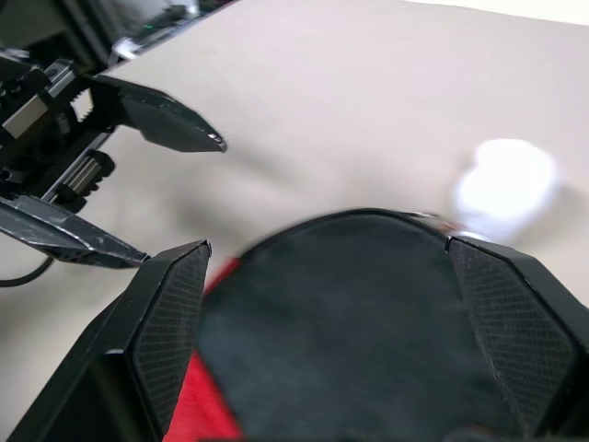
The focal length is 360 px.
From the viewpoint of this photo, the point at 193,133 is 7.0 in away.
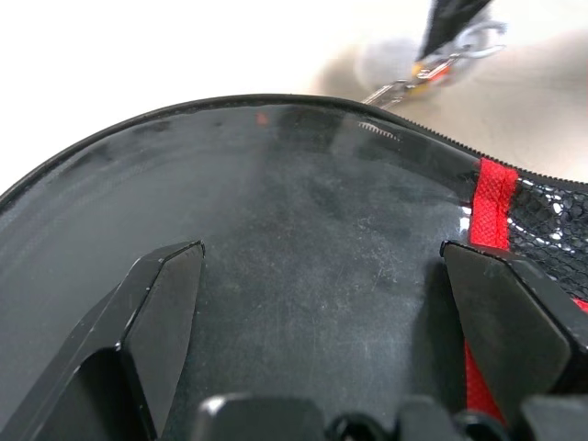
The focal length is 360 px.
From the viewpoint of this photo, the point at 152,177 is 5.0 in away.
